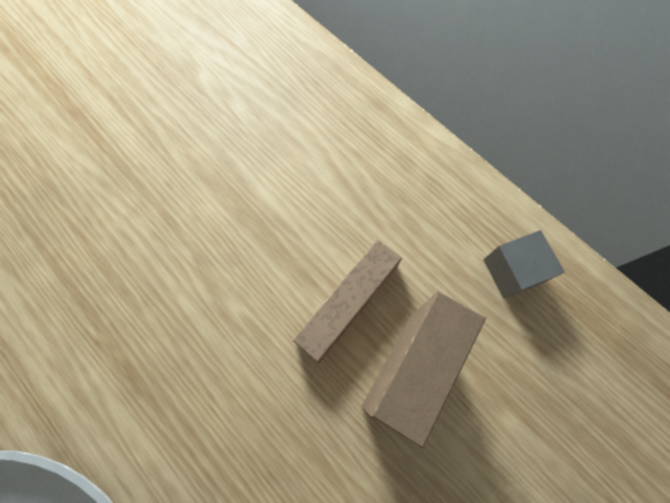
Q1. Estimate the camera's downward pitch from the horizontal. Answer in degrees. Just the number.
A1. 72

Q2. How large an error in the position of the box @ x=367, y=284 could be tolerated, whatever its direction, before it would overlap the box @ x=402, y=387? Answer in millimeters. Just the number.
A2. 29

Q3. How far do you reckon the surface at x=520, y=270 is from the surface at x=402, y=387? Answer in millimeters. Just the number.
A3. 128

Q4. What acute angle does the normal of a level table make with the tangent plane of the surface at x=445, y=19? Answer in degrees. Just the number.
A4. 0

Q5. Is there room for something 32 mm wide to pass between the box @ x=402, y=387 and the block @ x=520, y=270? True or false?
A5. true

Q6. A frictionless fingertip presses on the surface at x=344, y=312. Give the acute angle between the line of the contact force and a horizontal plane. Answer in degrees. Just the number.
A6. 90

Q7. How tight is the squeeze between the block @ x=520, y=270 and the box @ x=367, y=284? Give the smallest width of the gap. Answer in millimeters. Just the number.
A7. 63

